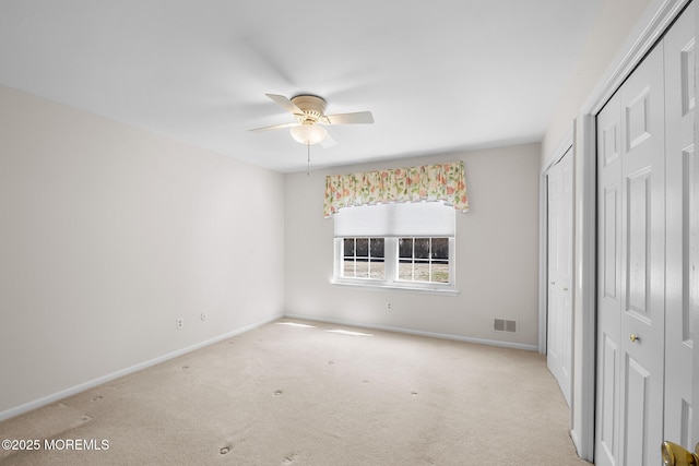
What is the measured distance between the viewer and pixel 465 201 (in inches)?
161

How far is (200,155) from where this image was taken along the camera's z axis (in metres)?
4.02

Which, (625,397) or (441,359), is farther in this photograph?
(441,359)

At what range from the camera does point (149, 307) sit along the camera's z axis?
3.44m

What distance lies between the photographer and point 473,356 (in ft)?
11.9

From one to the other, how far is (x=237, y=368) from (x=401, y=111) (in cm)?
309

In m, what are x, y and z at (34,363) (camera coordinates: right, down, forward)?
(-2.57, 1.07, 2.55)

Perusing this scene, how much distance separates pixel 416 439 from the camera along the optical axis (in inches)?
84.4

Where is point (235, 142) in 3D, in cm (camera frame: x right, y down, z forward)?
(-139, -111, 382)

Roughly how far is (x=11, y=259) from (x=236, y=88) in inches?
87.1

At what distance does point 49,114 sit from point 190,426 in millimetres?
2829

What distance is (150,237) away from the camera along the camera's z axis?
3.45 metres

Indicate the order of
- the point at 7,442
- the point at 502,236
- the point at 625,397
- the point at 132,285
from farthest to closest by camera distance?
the point at 502,236
the point at 132,285
the point at 7,442
the point at 625,397

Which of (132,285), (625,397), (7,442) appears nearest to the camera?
(625,397)

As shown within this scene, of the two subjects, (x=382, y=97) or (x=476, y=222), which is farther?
(x=476, y=222)

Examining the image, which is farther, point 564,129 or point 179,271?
point 179,271

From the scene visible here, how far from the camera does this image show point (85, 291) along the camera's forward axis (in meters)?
2.89

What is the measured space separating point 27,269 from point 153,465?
75.2 inches

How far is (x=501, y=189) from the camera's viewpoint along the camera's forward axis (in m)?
3.97

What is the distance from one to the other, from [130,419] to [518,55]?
380cm

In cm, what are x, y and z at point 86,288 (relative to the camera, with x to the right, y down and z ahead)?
(-244, 52, 290)

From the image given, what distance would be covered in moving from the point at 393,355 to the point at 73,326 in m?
3.17

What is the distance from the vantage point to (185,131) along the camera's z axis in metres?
3.43
